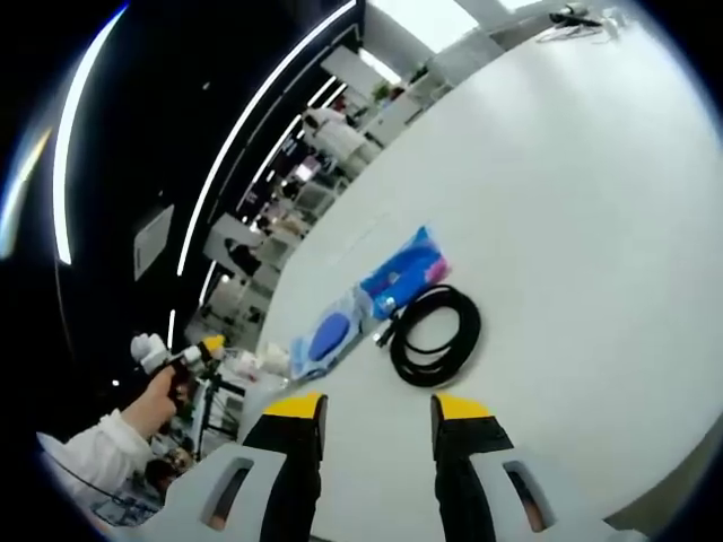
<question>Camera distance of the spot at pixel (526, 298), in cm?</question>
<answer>Somewhere near 18.0 centimeters.</answer>
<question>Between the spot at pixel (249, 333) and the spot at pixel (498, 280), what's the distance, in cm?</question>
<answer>Looks like 520.7 centimeters.</answer>
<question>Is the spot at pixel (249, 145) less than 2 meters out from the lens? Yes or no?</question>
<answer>no</answer>
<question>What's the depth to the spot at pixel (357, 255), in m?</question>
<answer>Maybe 0.519 meters.</answer>
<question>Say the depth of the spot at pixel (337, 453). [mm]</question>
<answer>Roughly 248 millimeters.</answer>
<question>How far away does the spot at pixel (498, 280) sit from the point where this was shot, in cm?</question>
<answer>About 21.5 centimeters.</answer>
